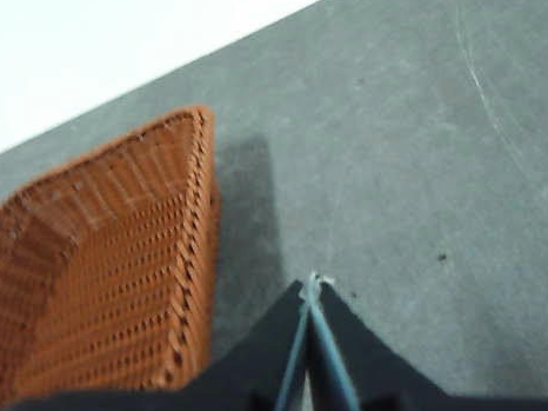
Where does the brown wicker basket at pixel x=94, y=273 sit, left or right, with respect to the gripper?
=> left
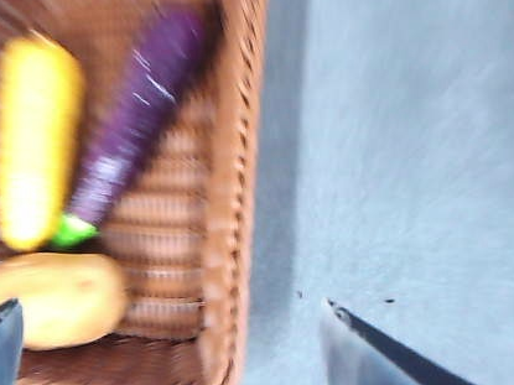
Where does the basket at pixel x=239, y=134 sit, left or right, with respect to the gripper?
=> right
